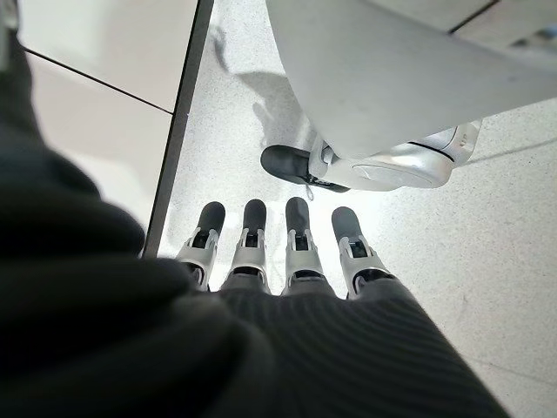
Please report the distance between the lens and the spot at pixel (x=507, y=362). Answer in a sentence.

The z-distance from the camera to the spot at pixel (x=507, y=362) is 19.1 in.

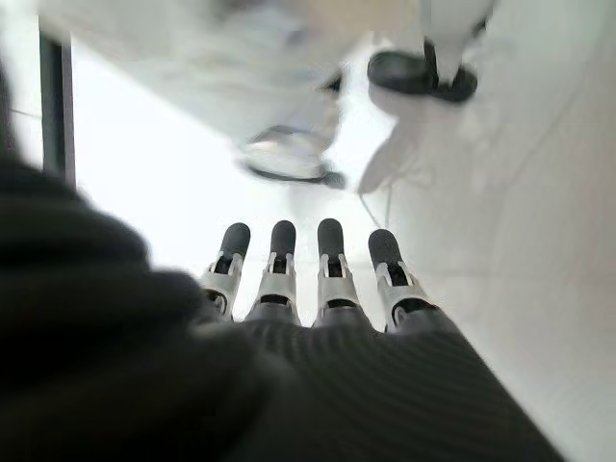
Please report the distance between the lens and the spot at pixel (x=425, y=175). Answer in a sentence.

The z-distance from the camera to the spot at pixel (x=425, y=175) is 18.0 in.

